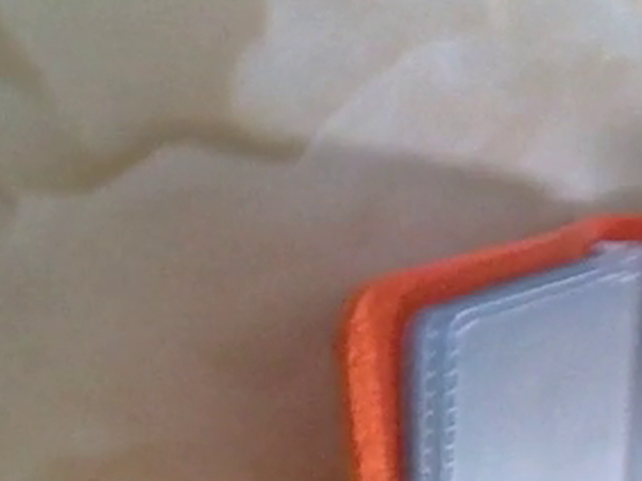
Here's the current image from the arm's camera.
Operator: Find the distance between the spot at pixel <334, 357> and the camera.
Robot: 12.1 cm
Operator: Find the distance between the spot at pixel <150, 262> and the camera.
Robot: 10.4 cm
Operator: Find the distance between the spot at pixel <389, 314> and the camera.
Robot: 12.1 cm
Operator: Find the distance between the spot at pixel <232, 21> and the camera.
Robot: 10.7 cm
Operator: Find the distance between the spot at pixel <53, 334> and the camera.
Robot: 9.8 cm
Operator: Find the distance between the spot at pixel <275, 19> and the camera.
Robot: 11.0 cm
